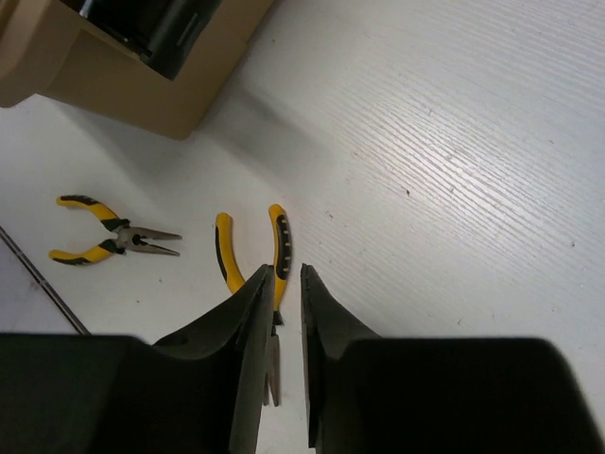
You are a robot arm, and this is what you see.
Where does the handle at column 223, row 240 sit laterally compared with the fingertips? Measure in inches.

It comes to 2.4 in to the left.

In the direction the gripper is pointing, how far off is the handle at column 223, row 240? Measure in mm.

Roughly 112 mm ahead of the tips.

